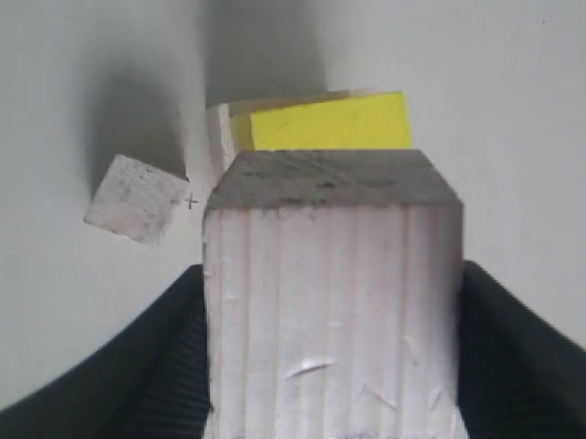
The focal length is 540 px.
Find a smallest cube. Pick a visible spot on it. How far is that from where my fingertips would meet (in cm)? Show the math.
Where the fingertips would meet: at (332, 305), depth ≈ 12.0 cm
Smallest cube: at (136, 198), depth ≈ 27.8 cm
Forward = object depth − fingertip depth = 27.8 − 12.0 = 15.8 cm
Right of the fingertips ≈ -9.8 cm
Down from the fingertips ≈ -1.0 cm
Distance = √(forward² + right² + down²) = √(15.8² + (-9.8)² + (-1.0)²) = 18.6 cm
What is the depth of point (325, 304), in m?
0.10
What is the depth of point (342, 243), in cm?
9.4
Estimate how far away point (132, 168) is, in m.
0.28
